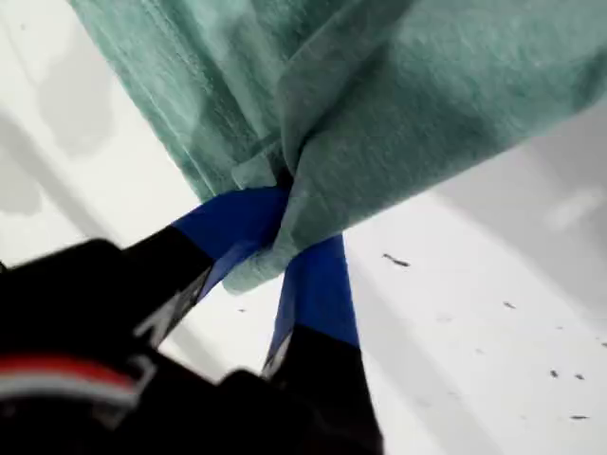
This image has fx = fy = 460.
| nearer of the spot at (483, 177) and the spot at (70, 123) | spot at (483, 177) |
| nearer of the spot at (42, 95) and the spot at (459, 209) | spot at (459, 209) |
| nearer of the spot at (82, 121) and the spot at (521, 213) | spot at (521, 213) |
| measured depth of the spot at (596, 230) (mm) | 160 |
| Euclidean distance the spot at (483, 177) to the spot at (42, 95) (mm) | 215 |
| straight-line distance the spot at (596, 230) to the spot at (82, 121) (mm) | 233 |
